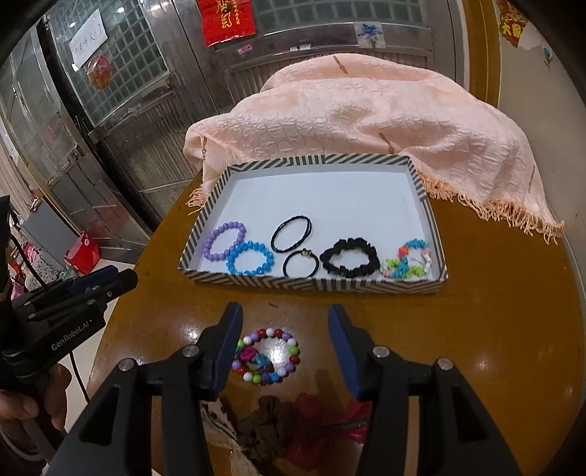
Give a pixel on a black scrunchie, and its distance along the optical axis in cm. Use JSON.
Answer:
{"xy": [350, 257], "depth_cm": 27.0}

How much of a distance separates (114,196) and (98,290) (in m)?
1.332

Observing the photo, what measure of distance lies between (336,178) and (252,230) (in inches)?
6.47

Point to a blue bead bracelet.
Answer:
(250, 258)

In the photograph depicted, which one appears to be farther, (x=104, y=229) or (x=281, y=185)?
(x=104, y=229)

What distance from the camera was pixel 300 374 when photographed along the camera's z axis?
0.204 metres

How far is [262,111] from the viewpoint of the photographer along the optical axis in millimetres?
361

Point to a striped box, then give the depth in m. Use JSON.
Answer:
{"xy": [311, 284], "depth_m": 0.240}

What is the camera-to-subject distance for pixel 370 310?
228mm

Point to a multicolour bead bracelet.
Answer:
[266,356]

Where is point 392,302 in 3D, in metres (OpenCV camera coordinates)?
(0.122, 0.059, 0.226)

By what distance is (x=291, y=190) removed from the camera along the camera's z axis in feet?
1.205

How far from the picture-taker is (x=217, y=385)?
0.208 ft

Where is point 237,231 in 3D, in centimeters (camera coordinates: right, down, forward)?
(-7.0, -2.8, 34.1)

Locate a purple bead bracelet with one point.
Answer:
[224, 241]

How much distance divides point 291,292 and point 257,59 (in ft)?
2.164

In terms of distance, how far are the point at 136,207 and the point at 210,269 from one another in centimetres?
125.3

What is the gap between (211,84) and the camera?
572 millimetres

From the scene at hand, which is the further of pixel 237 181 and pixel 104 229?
pixel 104 229

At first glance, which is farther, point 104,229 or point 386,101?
point 104,229

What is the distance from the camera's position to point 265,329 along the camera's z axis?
0.244 m

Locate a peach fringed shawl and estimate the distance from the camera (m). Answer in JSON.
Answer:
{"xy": [366, 121], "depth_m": 0.337}

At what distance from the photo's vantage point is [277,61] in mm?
482
